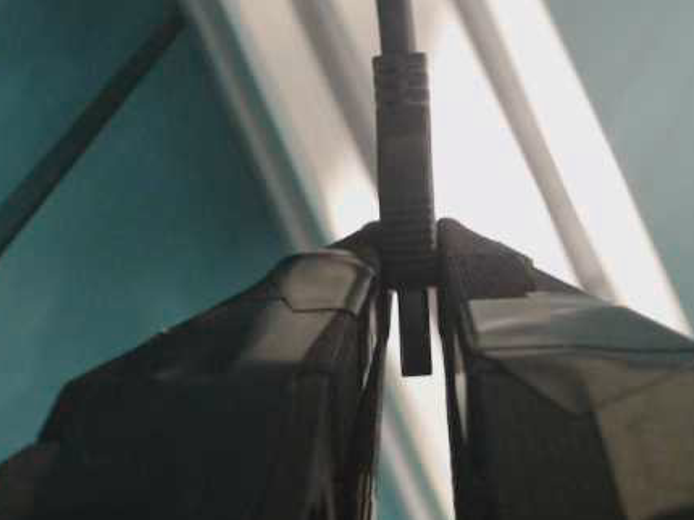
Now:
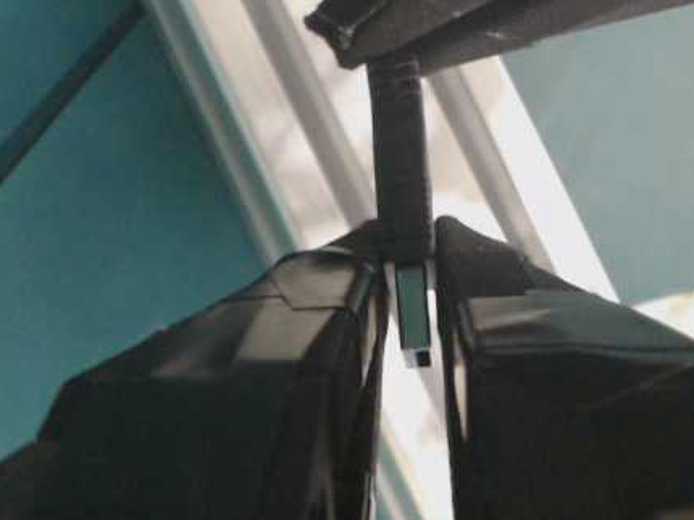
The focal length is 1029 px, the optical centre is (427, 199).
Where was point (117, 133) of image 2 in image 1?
[158, 159]
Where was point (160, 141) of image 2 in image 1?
[205, 169]
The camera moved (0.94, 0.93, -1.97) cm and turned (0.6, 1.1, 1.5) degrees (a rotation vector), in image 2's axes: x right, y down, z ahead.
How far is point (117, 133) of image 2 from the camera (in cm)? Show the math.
Match in image 1: (158, 159)
Lens distortion: small
Corrected for the turn = (158, 159) rotated by (-0.6, -1.1, -1.5) degrees = (136, 177)
Parallax in y = 177 - 133 = 44 px
Pixels from centre = 177 - 199 = -22 px
Depth = (focal length * move down - pixels from centre * move ahead) / parallax = (1029 * 0.93 - (-22) * (-1.97)) / 44 = (956.97 - 43.34) / 44 = 913.63 / 44 = 20.8 cm
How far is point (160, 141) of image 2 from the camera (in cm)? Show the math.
Match in image 1: (205, 169)
Lens distortion: small
Corrected for the turn = (205, 169) rotated by (-0.6, -1.1, -1.5) degrees = (184, 186)
Parallax in y = 186 - 141 = 45 px
Pixels from centre = 186 - 199 = -13 px
Depth = (focal length * move down - pixels from centre * move ahead) / parallax = (1029 * 0.93 - (-13) * (-1.97)) / 45 = (956.97 - 25.61) / 45 = 931.36 / 45 = 20.7 cm
